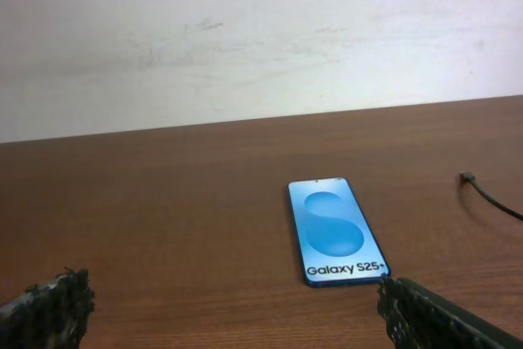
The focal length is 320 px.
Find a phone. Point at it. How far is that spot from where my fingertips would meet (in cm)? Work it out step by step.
Where the fingertips would meet: pixel (239, 293), depth ≈ 9.5 cm
Phone: pixel (342, 254), depth ≈ 30.3 cm
Ahead = object depth − fingertip depth = 30.3 − 9.5 = 20.8 cm
Right of the fingertips ≈ 9.5 cm
Down from the fingertips ≈ 3.7 cm
Straight-line distance = √(ahead² + right² + down²) = √(20.8² + 9.5² + 3.7²) = 23.2 cm
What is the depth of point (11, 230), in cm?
39.9
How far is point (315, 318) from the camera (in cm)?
25.9
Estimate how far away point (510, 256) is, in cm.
28.9
